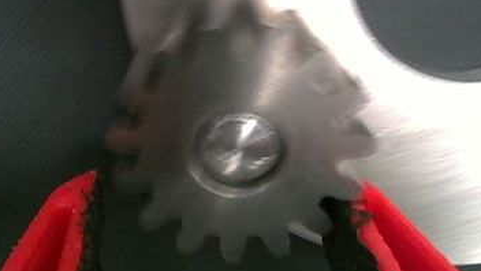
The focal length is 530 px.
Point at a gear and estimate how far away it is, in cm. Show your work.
Position in the image: (239, 129)
Edge pixels: (147, 227), (325, 49)
Size in the image = sqrt((325 - 147)^2 + (227 - 49)^2) = 252 px
Real size: about 4.0 cm
Distance = focal length * real size / size in the image = 530 * 4.0 / 252 = 8.4 cm
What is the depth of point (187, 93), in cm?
8.0
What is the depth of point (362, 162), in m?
0.12
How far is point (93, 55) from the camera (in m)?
0.12
